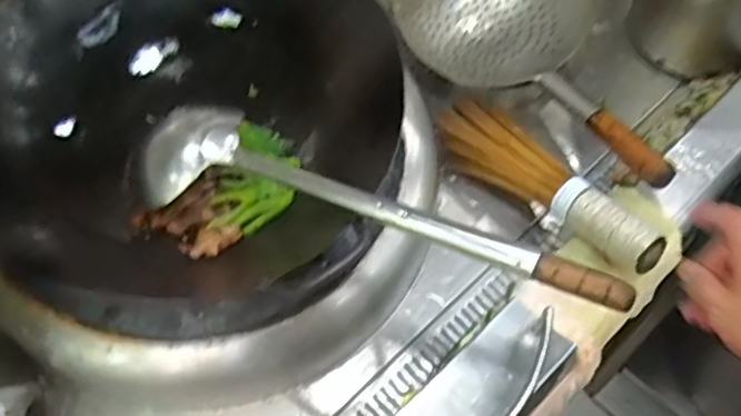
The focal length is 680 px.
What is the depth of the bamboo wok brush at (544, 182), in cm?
76.6
